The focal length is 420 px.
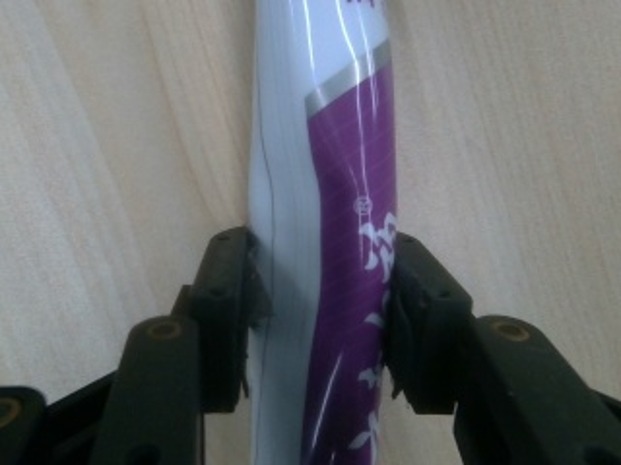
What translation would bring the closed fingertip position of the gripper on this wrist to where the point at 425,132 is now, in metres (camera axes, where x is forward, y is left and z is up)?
(0.013, -0.035, 0.037)

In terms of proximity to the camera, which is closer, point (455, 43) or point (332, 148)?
point (332, 148)

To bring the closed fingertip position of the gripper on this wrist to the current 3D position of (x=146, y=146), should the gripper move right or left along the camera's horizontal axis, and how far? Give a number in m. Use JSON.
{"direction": "left", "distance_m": 0.045}

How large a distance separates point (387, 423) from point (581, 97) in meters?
0.11

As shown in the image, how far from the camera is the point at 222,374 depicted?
0.07 m

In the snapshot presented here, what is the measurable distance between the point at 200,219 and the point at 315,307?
5.3 cm

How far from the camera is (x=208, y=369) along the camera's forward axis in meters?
0.07

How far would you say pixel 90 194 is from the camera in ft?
0.39

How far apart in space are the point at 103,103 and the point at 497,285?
0.422ft

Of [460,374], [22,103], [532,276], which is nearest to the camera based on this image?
[460,374]

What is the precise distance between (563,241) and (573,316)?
0.080 ft

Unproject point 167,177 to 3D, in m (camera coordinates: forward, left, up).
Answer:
(0.119, 0.042, 0.016)

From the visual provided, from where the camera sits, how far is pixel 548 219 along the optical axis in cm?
13.2

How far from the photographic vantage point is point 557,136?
12.9 cm

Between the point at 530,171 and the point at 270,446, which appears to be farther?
the point at 530,171

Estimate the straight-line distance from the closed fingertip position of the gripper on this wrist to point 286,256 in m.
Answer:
0.02

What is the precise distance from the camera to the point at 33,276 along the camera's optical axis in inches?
4.67

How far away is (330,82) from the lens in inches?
3.16

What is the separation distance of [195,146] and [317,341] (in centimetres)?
6.7

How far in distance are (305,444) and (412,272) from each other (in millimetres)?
42

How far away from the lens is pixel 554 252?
13.4 centimetres

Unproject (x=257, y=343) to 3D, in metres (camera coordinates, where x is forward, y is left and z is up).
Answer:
(0.093, 0.012, -0.025)

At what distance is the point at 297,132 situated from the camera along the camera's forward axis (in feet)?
0.28

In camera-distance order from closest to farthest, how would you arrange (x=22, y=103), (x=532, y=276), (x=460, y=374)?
1. (x=460, y=374)
2. (x=22, y=103)
3. (x=532, y=276)

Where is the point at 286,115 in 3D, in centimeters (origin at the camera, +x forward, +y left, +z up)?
(8.4, 0.5, 2.3)

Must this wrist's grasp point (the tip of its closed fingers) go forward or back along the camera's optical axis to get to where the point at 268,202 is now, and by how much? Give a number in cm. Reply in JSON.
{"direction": "back", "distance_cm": 2.2}

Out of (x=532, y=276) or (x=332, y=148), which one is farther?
(x=532, y=276)
